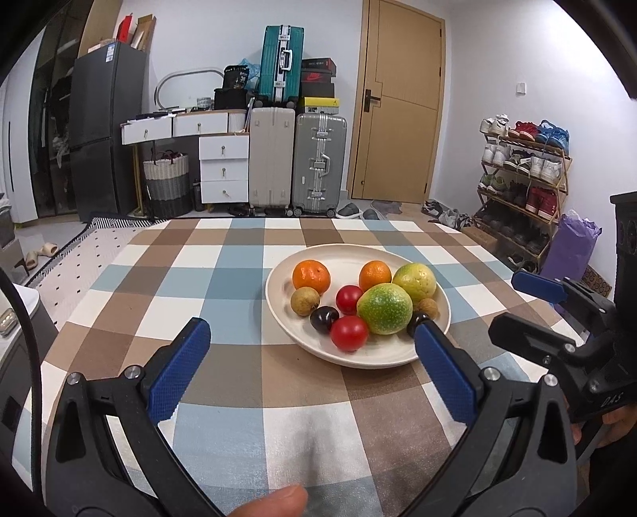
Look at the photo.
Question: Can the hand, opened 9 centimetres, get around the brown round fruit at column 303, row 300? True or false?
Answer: True.

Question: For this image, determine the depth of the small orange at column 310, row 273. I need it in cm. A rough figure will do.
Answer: Around 30 centimetres.

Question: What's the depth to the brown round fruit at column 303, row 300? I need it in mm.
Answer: Estimated at 268 millimetres.

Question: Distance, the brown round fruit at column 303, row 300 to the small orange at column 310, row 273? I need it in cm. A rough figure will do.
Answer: About 4 centimetres.

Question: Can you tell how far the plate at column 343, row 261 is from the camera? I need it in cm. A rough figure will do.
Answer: Depth: 39 centimetres.

